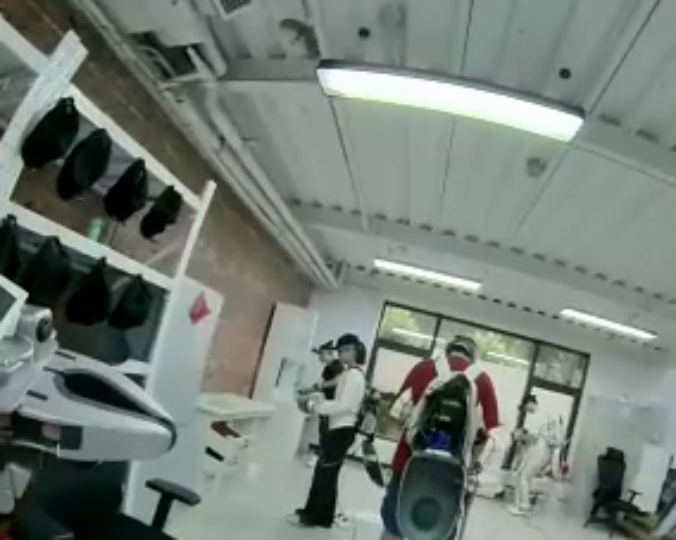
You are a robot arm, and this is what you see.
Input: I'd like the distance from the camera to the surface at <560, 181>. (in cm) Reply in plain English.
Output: Along the camera's viewing axis, the surface at <560, 181> is 243 cm out.
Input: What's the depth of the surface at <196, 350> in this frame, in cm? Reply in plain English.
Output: The surface at <196, 350> appears at a camera distance of 224 cm.
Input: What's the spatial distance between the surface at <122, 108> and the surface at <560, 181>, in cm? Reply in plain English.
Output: The straight-line distance between the surface at <122, 108> and the surface at <560, 181> is 293 cm.
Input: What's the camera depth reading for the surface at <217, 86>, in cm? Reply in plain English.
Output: The range from the camera to the surface at <217, 86> is 222 cm.
